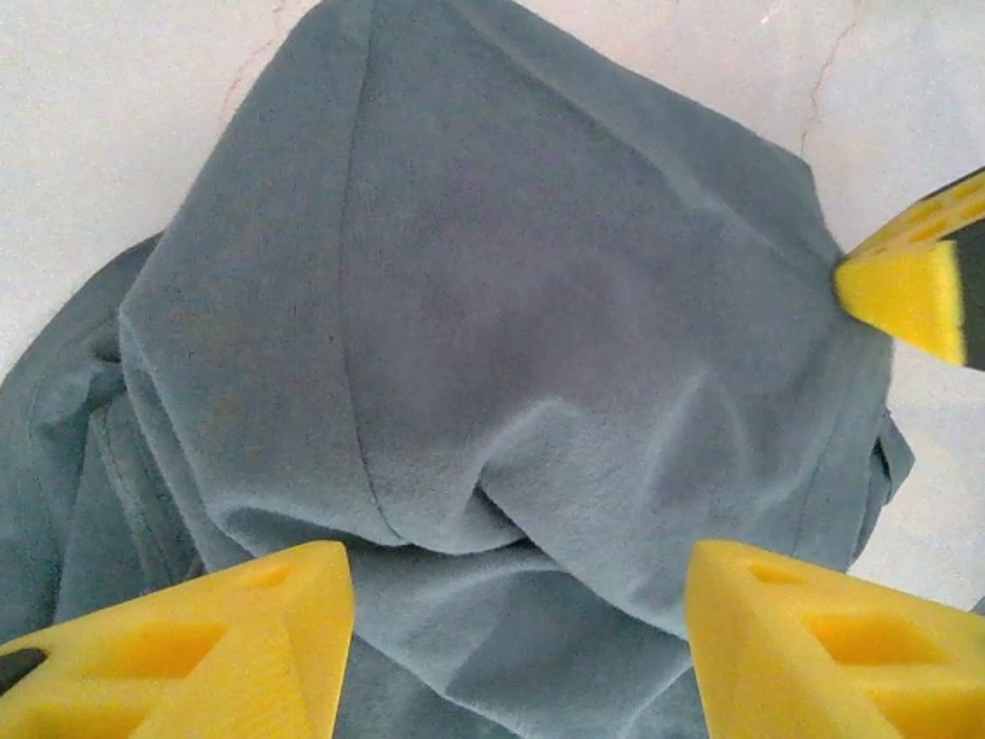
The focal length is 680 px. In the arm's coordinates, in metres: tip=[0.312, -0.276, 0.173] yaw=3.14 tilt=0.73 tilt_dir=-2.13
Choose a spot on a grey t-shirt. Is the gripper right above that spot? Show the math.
Grey t-shirt: pixel (482, 315)
Where the gripper would land: (413, 530)
Offset right in the image ≈ 0.016 m
Offset up in the image ≈ 0.045 m
Image right, in the arm's axes = (cos(yaw), sin(yaw)) = (cos(3.14), sin(3.14)) = (-1.000, 0.002)
Image up, in the arm's axes = (-sin(yaw), cos(yaw)) = (-0.002, -1.000)
Move = offset right × image right + offset up × image up = 0.016 × (-1.000, 0.002) + 0.045 × (-0.002, -1.000) = (-0.016, -0.045) m
New position = tip + move = (0.312, -0.276) + (-0.016, -0.045) = (0.296, -0.321) m
Distance to move = √((-0.016)² + (-0.045)²) = 0.048 m
Lined up (within 0.02 m)? 0.048 ≥ 0.02, so no
